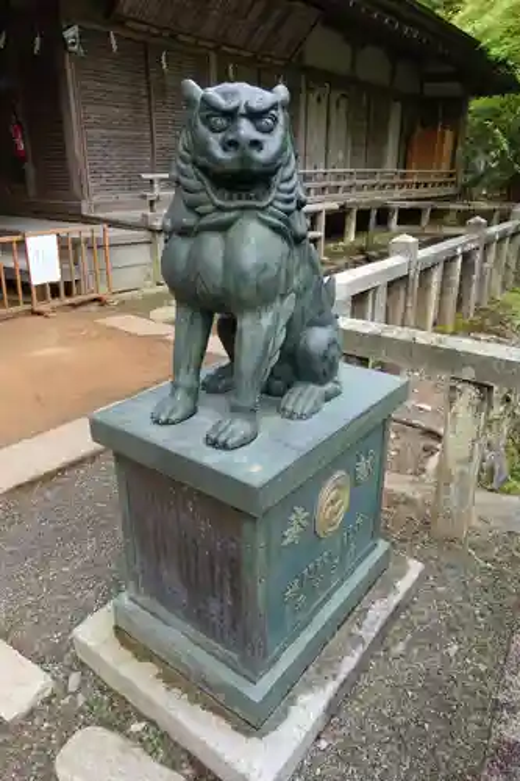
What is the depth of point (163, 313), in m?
6.79
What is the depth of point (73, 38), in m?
7.25
